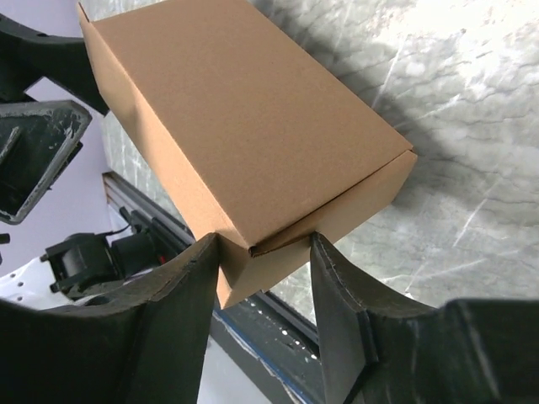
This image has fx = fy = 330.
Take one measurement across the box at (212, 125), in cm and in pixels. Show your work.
True span ≈ 11.2 cm
Opposite edges: (148, 162), (320, 64)
Span in the image = sqrt((320 - 148)^2 + (162 - 64)^2) = 198 px
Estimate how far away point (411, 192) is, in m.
0.184
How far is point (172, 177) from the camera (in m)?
0.169
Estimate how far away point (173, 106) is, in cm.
15.8
